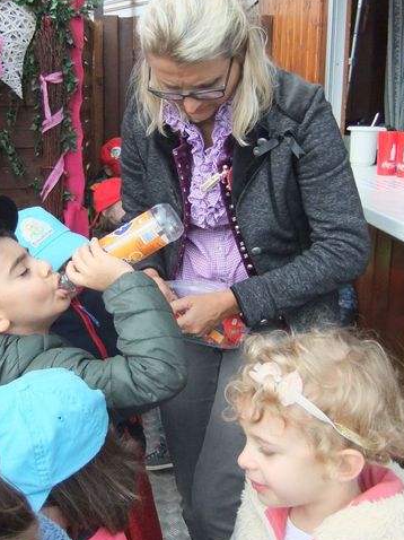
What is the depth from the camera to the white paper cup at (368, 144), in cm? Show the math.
Edge pixels: (366, 125), (366, 167)
Real size across the line of sight ~ 21.9 cm
Size in pixels = 167 - 125 = 42 px
Focal length ~ 650 px
Distance = focal length * real size / size in pixels = 650 * 21.9 / 42 = 338.9 cm
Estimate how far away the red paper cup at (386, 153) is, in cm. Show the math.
Edge pixels: (387, 129), (385, 176)
Real size across the line of sight ~ 21.9 cm
Size in pixels = sqrt((387 - 385)**2 + (176 - 129)**2) = 47 px
Distance = focal length * real size / size in pixels = 650 * 21.9 / 47 = 302.9 cm
